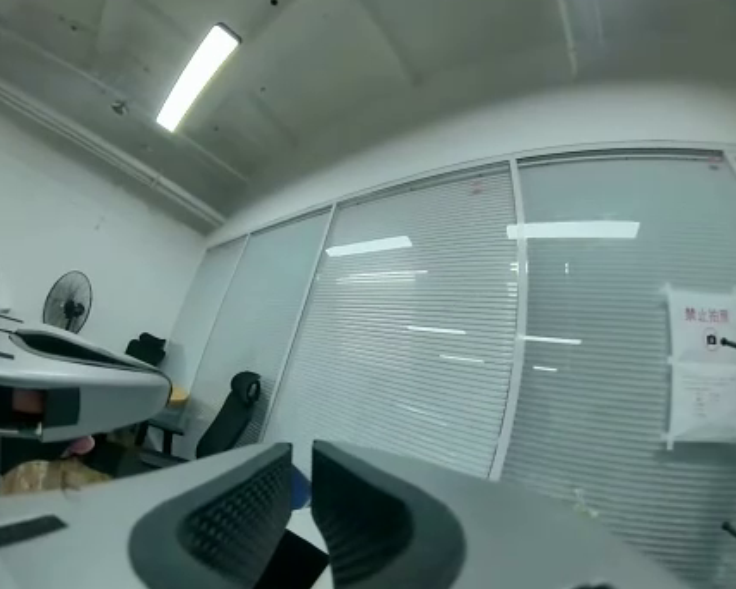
Prompt: Estimate the camera's range to the spot at pixel 202,412. A rough figure will do. Reply in plain English.
Response: By my estimate, the spot at pixel 202,412 is 1.5 m from the camera.

Prompt: Estimate the camera's range to the spot at pixel 302,109. A rough figure will do. Reply in plain English.
Response: By my estimate, the spot at pixel 302,109 is 2.2 m from the camera.

Prompt: Estimate the camera's range to the spot at pixel 457,333. A rough figure will do. Reply in plain English.
Response: By my estimate, the spot at pixel 457,333 is 1.0 m from the camera.

Prompt: Estimate the camera's range to the spot at pixel 445,121. A rough figure will do. Reply in plain English.
Response: By my estimate, the spot at pixel 445,121 is 1.5 m from the camera.

